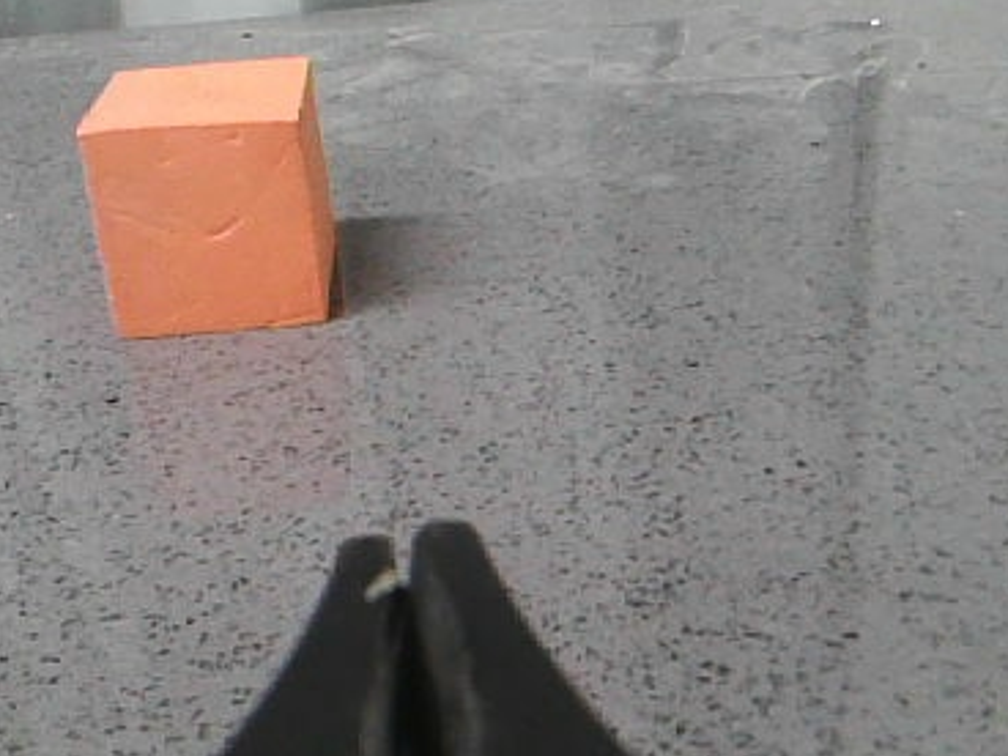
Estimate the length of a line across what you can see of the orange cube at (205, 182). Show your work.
Physical size ≈ 7.9 cm
Edges: (195, 67), (219, 329)
Size in pixels = √((219 - 195)² + (329 - 67)²) = 263 px
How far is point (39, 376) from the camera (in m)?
0.367
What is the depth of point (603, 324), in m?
0.363
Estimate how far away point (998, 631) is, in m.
0.241
